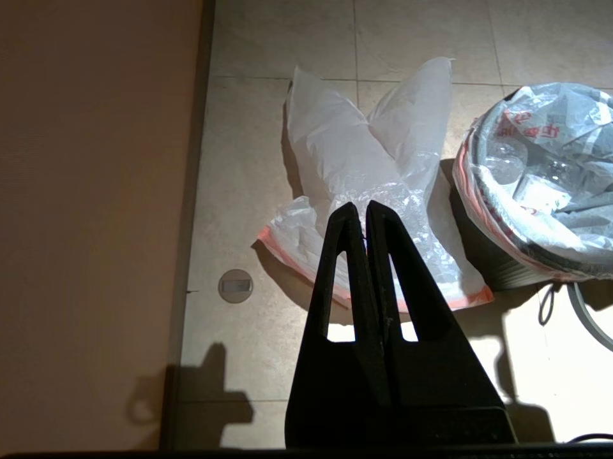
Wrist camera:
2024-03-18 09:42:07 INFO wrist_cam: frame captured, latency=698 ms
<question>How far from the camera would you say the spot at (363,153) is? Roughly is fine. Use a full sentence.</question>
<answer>The camera sees the spot at (363,153) at a depth of 64 cm.</answer>
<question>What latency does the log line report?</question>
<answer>698 ms</answer>
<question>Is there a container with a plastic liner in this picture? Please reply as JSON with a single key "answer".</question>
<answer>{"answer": "yes"}</answer>
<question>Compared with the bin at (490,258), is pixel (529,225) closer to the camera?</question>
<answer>Yes</answer>
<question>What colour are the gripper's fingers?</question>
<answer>Black</answer>
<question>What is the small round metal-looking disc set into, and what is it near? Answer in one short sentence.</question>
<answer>The disc is set into the tiled floor, near the brown surface on the left.</answer>
